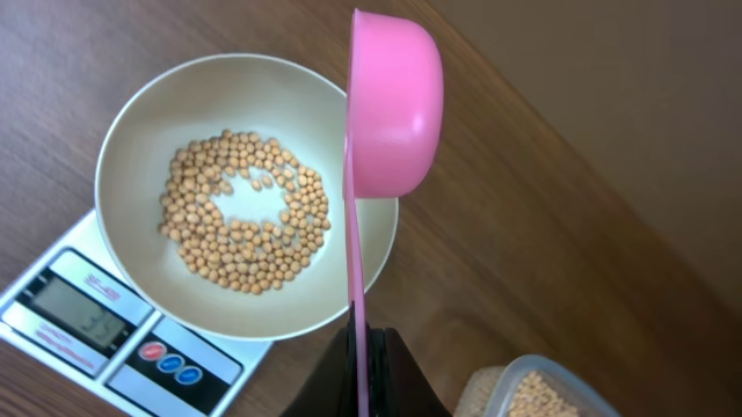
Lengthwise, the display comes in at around 5.1 centimeters.
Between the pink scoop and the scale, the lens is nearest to the pink scoop.
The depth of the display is 23.2 centimeters.
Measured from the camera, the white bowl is 25.0 centimeters away.
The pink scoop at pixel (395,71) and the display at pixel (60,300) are 25.2 centimeters apart.
